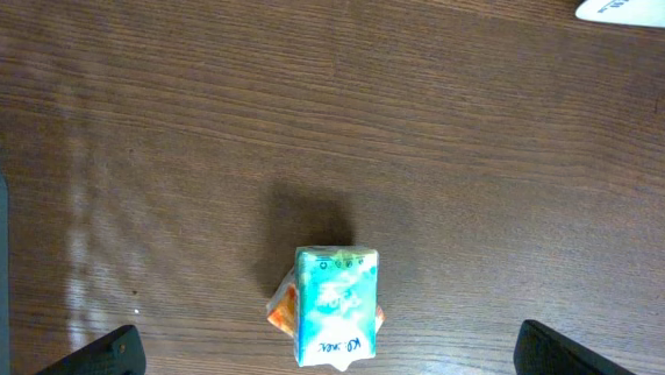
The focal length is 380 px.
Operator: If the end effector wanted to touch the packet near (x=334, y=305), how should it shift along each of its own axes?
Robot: 0.002 m to the right, 0.087 m down, 0.118 m forward
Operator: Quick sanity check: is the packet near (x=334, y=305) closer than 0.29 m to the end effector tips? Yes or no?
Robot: yes
